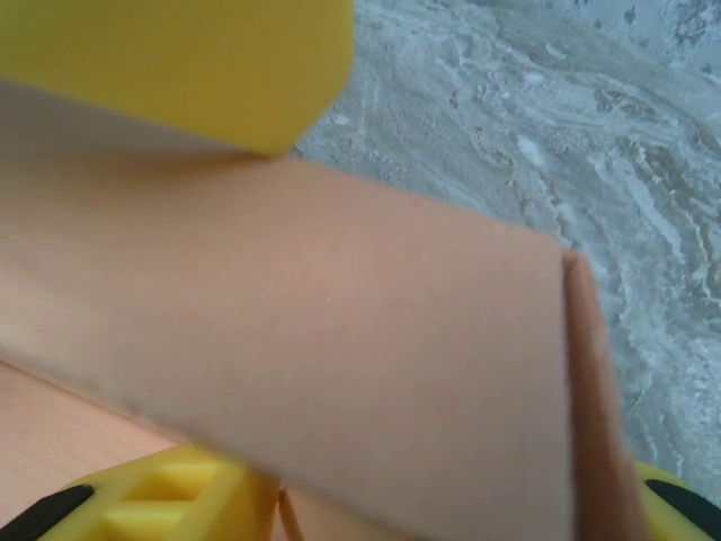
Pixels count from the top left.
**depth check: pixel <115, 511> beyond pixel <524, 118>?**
no

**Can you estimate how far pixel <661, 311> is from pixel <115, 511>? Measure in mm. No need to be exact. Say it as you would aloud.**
two hundred two millimetres

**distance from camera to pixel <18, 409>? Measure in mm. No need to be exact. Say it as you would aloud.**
one hundred twenty-eight millimetres

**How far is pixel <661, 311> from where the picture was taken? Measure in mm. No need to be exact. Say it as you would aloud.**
one hundred eighty-three millimetres

